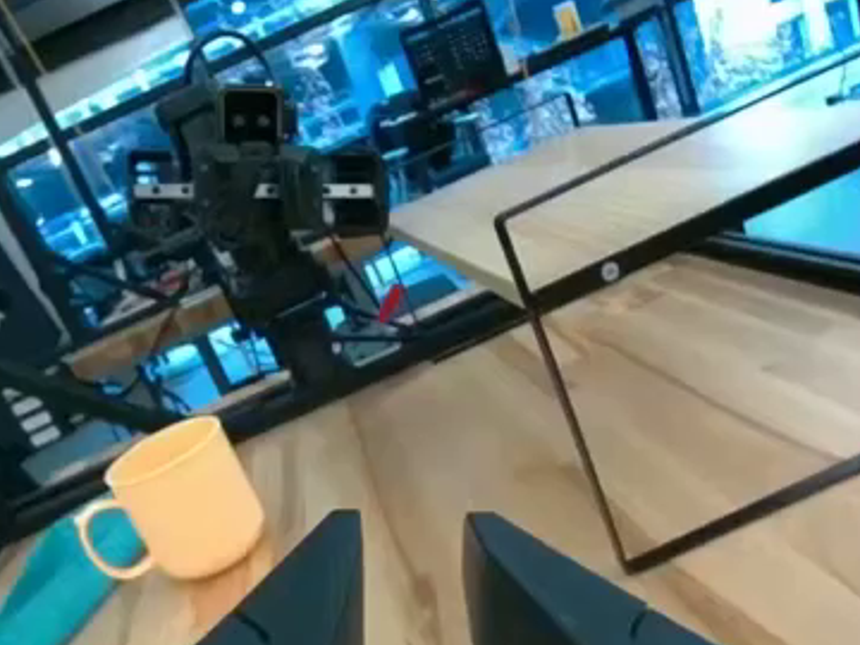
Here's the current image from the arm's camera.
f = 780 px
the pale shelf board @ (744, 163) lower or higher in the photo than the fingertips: higher
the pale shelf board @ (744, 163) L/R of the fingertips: right
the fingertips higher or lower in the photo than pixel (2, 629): higher
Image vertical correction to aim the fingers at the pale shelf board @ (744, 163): up
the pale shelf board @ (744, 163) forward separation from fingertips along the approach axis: 0.279m
